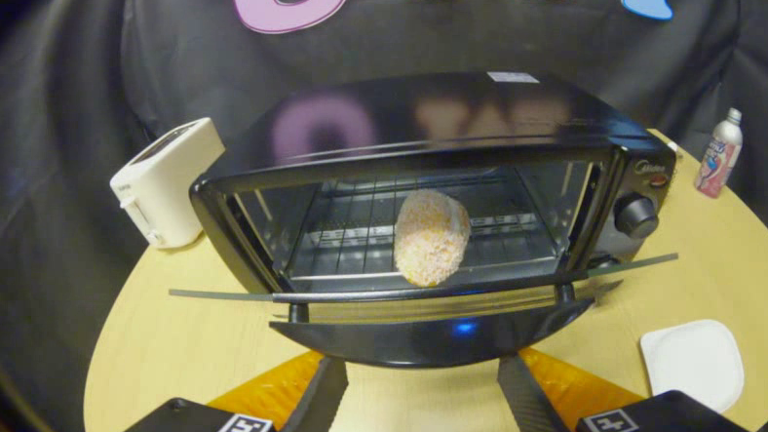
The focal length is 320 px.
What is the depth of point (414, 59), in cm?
55.1
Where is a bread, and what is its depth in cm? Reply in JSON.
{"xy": [432, 225], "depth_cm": 22.8}
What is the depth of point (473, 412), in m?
0.216
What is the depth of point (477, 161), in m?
0.173
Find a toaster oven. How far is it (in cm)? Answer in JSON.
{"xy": [505, 139], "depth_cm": 17.5}
